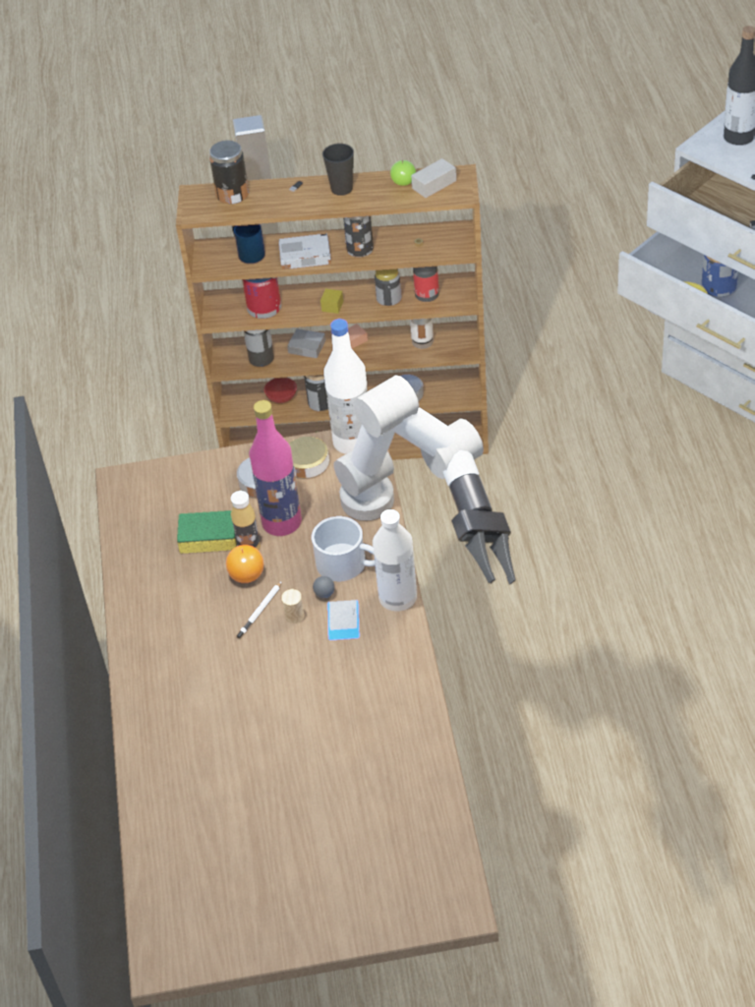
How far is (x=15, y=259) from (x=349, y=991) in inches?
105.23

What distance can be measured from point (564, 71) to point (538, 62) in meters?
0.103

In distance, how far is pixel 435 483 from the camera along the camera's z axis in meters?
4.657

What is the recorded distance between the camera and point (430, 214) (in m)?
5.414

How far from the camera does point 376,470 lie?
3.229 meters

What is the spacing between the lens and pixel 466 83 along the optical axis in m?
5.868

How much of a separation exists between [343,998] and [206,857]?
3.222 feet

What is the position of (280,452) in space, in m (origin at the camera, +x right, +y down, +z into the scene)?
(-0.172, -0.090, 3.160)

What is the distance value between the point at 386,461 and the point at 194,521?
0.376 metres

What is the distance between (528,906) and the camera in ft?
12.474

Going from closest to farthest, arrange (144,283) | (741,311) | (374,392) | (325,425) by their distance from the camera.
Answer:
(374,392) → (741,311) → (325,425) → (144,283)

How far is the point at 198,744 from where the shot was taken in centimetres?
299.4

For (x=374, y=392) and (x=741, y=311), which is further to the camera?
(x=741, y=311)

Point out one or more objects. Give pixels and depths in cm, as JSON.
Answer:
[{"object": "bottle", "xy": [244, 521], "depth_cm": 320.4}, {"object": "card", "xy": [343, 620], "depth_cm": 315.3}]

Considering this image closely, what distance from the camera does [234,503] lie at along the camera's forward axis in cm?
318.3

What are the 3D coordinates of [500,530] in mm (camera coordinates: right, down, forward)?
(213, 47, 3066)

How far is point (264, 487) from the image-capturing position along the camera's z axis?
10.515 feet
